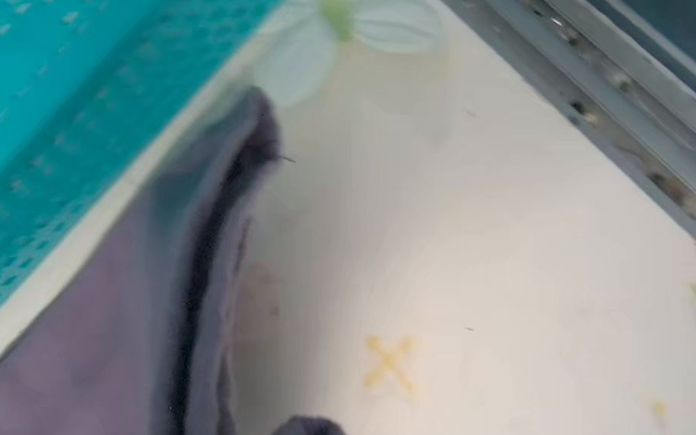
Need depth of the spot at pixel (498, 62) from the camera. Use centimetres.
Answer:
25.0 centimetres.
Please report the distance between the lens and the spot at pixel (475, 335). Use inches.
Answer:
8.7 inches.
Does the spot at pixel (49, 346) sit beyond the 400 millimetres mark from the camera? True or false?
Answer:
False.
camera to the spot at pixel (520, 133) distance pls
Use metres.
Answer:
0.241 metres.
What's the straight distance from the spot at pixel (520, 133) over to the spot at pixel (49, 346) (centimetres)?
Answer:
23.1 centimetres.
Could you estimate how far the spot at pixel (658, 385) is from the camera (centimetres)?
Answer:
21.5 centimetres.
